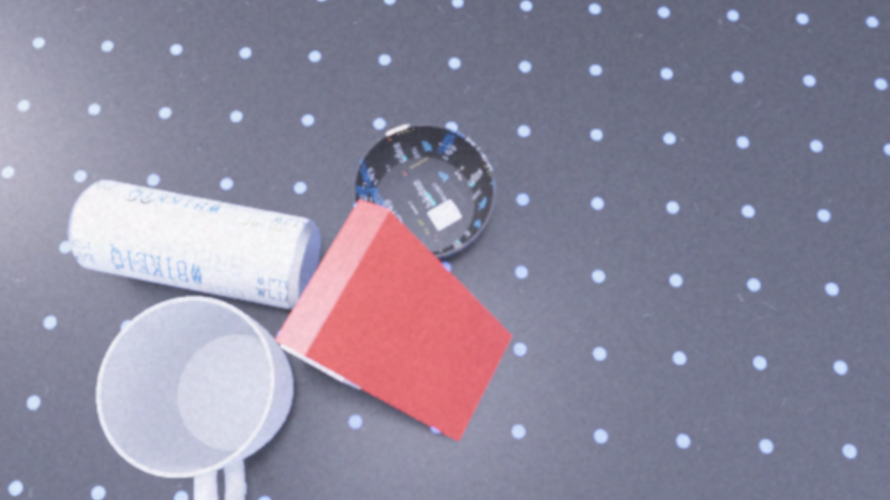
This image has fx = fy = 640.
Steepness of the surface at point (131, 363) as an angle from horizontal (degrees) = 88
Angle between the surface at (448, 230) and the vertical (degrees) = 90
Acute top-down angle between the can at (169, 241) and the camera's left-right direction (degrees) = 11
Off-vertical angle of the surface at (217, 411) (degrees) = 90
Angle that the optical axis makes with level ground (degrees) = 75
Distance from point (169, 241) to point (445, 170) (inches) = 7
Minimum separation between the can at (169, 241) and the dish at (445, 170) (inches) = 1
